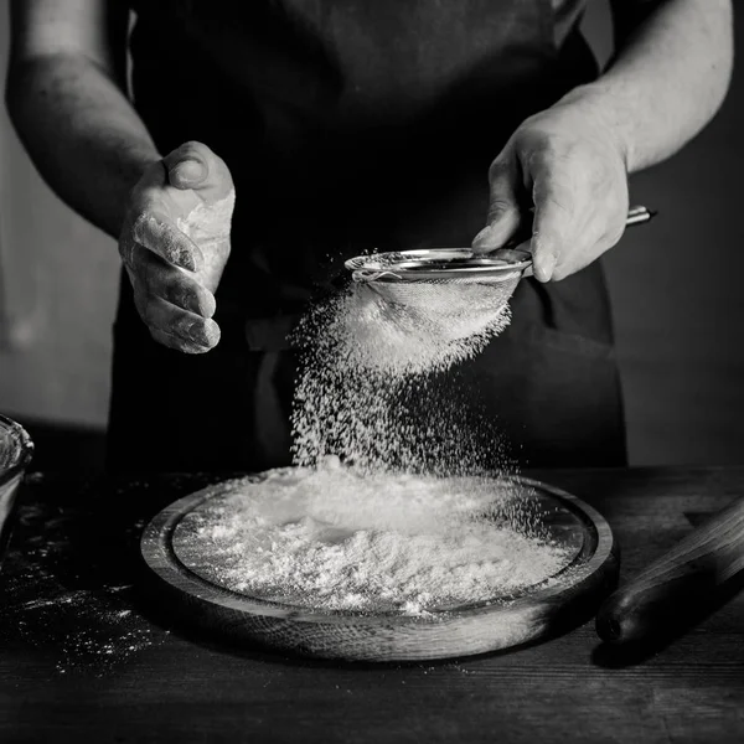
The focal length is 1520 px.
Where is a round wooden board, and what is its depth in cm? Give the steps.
Position in the image: (387, 625)
Endpoints: (156, 595), (614, 584)
Span in pixels = √((614 − 156)² + (595 − 584)²) = 458 px
True span ≈ 24.3 cm
Distance from the camera = focal length × true span ÷ span in pixels = 1520 × 24.3 ÷ 458 = 80.6 cm
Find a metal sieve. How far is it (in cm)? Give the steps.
Position in the image: (451, 273)
Endpoints: (355, 280), (655, 213)
Span in pixels = √((655 − 355)² + (280 − 213)²) = 307 px
True span ≈ 19.2 cm
Distance from the camera = focal length × true span ÷ span in pixels = 1520 × 19.2 ÷ 307 = 95.1 cm
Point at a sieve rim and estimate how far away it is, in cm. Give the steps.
Position in the image: (438, 265)
Endpoints: (346, 268), (530, 263)
Span in pixels = √((530 − 346)² + (268 − 263)²) = 184 px
True span ≈ 11.5 cm
Distance from the camera = focal length × true span ÷ span in pixels = 1520 × 11.5 ÷ 184 = 95.0 cm
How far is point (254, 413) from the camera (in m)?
1.17
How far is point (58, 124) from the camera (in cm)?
114.7
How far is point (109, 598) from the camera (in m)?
0.86
